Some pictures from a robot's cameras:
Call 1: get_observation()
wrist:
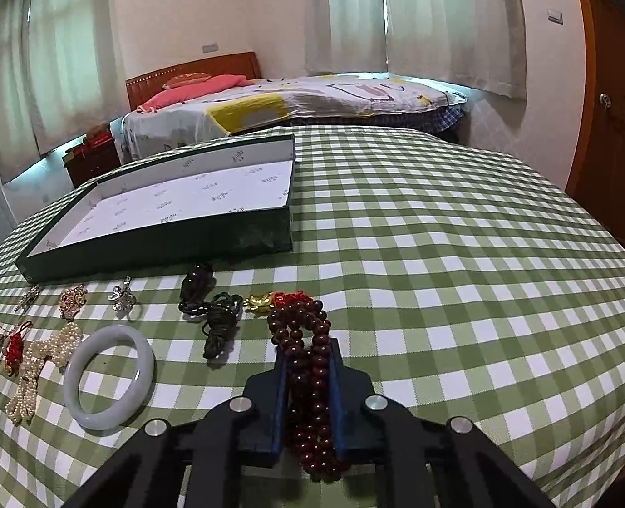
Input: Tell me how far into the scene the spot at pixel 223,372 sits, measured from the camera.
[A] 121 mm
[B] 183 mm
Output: [A] 121 mm
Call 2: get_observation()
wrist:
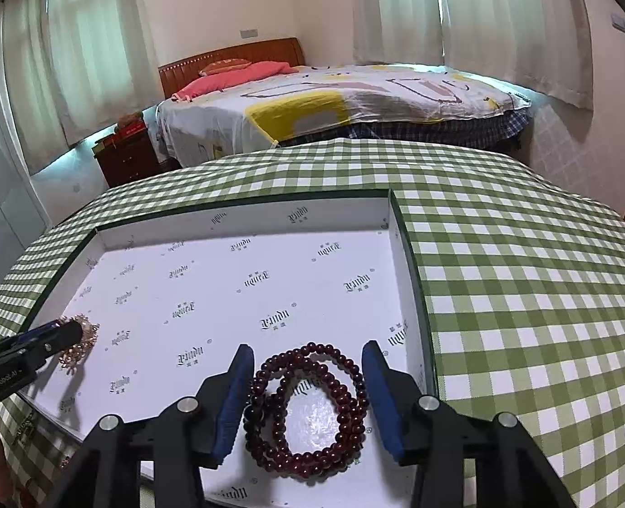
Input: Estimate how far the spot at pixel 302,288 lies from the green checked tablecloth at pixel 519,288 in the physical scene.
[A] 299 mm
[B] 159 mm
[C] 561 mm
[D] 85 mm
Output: [B] 159 mm
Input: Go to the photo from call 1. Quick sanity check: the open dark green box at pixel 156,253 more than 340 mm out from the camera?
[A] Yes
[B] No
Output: [B] No
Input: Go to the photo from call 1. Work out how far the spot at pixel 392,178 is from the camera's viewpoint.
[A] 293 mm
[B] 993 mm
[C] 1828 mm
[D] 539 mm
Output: [A] 293 mm
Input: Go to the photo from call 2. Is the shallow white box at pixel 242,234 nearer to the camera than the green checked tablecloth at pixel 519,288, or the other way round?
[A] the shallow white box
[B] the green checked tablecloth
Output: [B] the green checked tablecloth
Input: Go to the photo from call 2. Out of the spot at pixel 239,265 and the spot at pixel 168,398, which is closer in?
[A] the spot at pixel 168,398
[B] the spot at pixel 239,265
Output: [A] the spot at pixel 168,398
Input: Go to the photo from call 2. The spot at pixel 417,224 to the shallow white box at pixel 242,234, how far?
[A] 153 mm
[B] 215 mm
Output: [A] 153 mm
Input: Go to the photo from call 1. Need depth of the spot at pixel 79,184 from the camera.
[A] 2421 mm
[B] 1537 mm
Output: [B] 1537 mm
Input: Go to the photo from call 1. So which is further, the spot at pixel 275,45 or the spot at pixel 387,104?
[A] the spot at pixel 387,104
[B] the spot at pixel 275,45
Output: [B] the spot at pixel 275,45
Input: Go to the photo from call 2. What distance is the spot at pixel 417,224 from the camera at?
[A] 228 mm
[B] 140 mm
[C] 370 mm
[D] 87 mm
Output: [A] 228 mm
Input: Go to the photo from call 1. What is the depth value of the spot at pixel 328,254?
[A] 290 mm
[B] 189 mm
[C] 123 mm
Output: [B] 189 mm
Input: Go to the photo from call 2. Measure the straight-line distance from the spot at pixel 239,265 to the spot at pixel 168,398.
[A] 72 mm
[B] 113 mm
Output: [B] 113 mm
